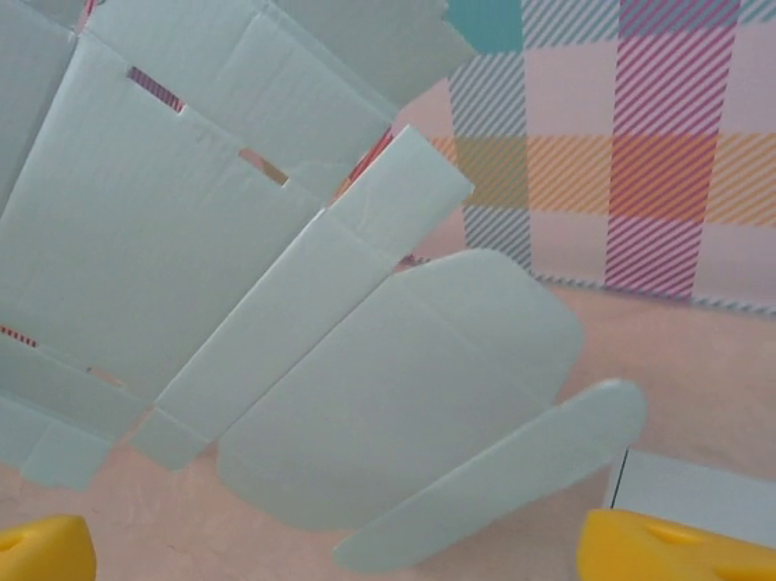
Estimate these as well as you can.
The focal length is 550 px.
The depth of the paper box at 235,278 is 22.2cm.
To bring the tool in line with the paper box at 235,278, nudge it left.
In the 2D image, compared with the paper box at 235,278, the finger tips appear lower.
